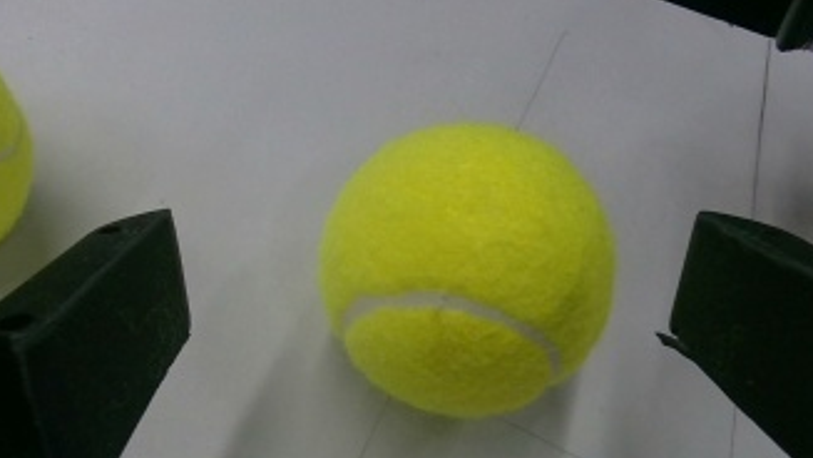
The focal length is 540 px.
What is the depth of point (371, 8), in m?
0.237
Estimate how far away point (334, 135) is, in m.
0.193
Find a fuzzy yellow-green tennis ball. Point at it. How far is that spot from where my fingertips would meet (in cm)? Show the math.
Where the fingertips would meet: pixel (418, 257), depth ≈ 10.8 cm
Fuzzy yellow-green tennis ball: pixel (466, 257), depth ≈ 9.6 cm
Forward = object depth - fingertip depth = 9.6 - 10.8 = -1.2 cm
Right of the fingertips ≈ 0.8 cm
Down from the fingertips ≈ 0.0 cm
Total distance = √(forward² + right² + down²) = √((-1.2)² + 0.8² + 0.0²) = 1.4 cm
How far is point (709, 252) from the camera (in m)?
0.070
